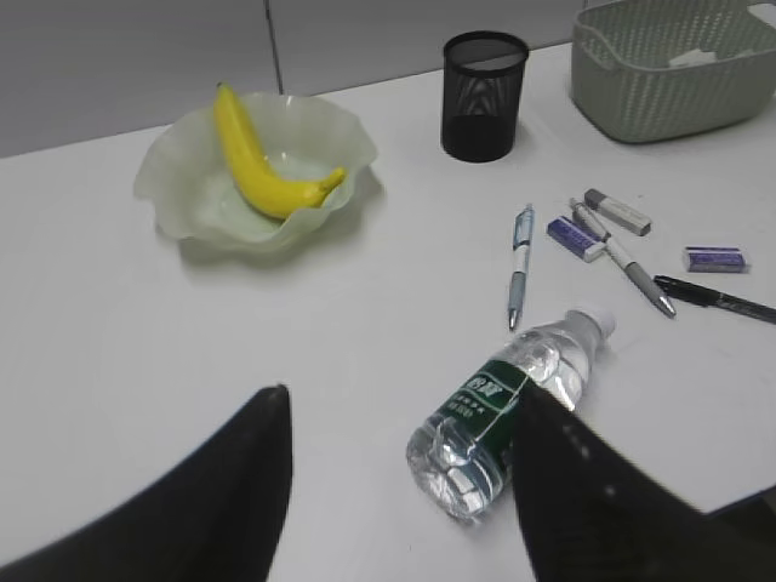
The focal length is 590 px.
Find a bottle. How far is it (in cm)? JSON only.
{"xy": [458, 455], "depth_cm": 34.0}
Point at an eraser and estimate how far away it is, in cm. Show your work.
Location: (561, 229)
Edges: (550, 221), (598, 255)
Size in pixels = sqrt((598 - 550)**2 + (255 - 221)**2) = 59 px
True size ~ 5.1 cm
Depth = focal length * true size / size in pixels = 590 * 5.1 / 59 = 51.0 cm
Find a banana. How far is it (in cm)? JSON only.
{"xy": [275, 197], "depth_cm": 53.8}
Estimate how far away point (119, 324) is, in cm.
48.1
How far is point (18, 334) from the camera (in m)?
0.479
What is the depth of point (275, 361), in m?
0.448
